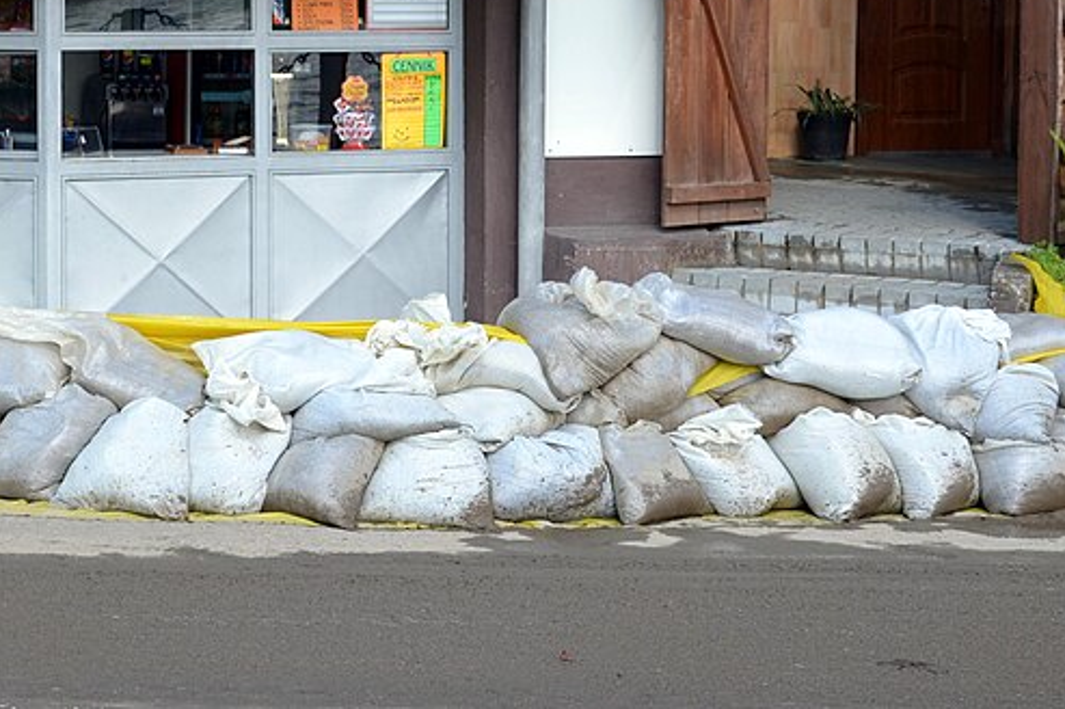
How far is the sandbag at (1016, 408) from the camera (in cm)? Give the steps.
Endpoints: (980, 403), (1058, 403)
Actual size ≈ 29.0 cm
Apparent size = 1058 - 980 = 78 px
Focal length ≈ 2070 px
Depth = focal length · actual size / apparent size = 2070 · 29.0 / 78 = 769.6 cm
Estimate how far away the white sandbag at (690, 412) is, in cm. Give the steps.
Endpoints: (659, 424), (713, 397)
Actual size ≈ 22.7 cm
Apparent size = √((713 - 659)² + (424 - 397)²) = 60 px
Depth = focal length · actual size / apparent size = 2070 · 22.7 / 60 = 783.1 cm
